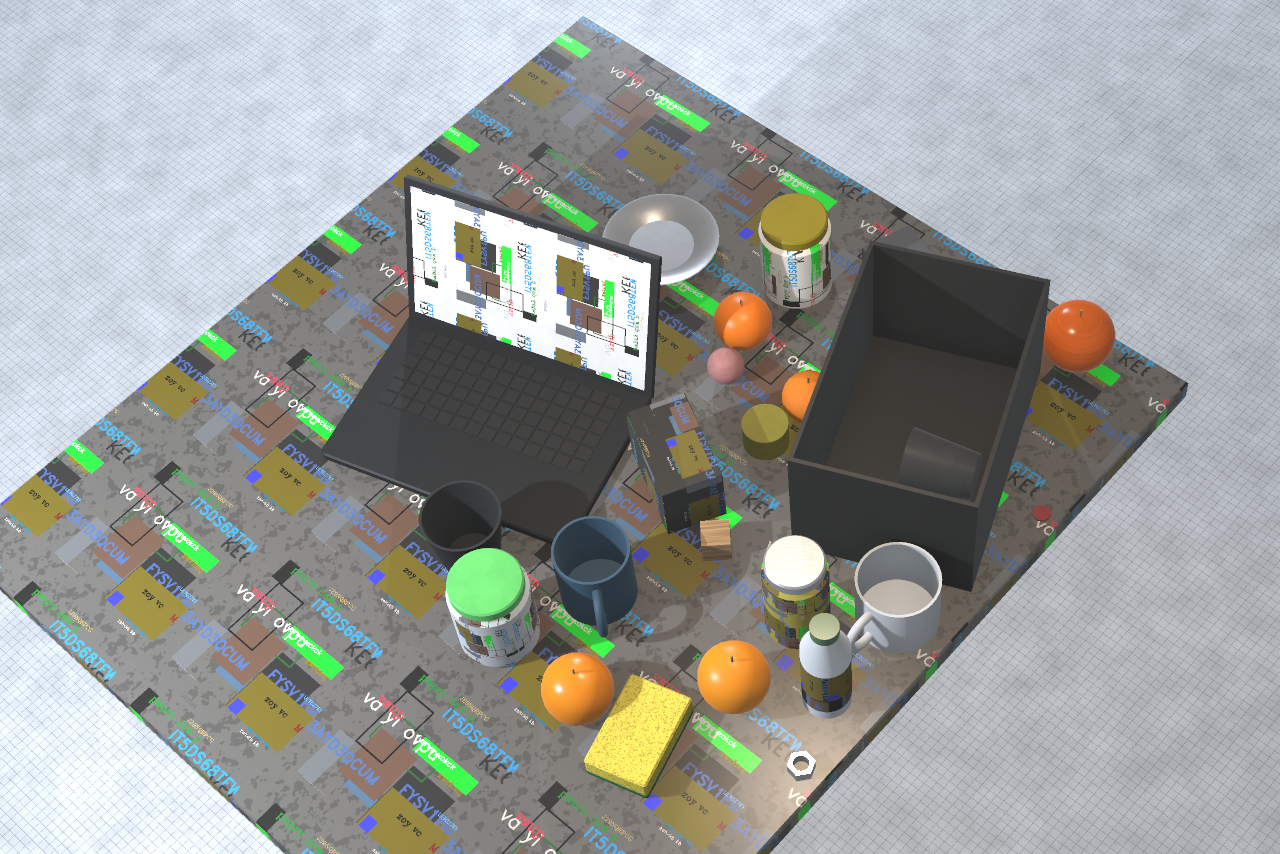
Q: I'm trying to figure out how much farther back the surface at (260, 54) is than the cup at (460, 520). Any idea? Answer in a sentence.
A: The additional distance from the camera to the surface at (260, 54), beyond the cup at (460, 520), is 1.34 m.
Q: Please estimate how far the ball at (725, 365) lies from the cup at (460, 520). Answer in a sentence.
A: The 3D distance between the ball at (725, 365) and the cup at (460, 520) comes to 0.35 m.
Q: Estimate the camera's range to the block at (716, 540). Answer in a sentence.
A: From where the picture was taken, the block at (716, 540) is about 2.27 m away.
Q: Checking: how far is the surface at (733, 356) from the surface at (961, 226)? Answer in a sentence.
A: In the real scene, the surface at (733, 356) and the surface at (961, 226) are separated by 1.02 m, point to point.
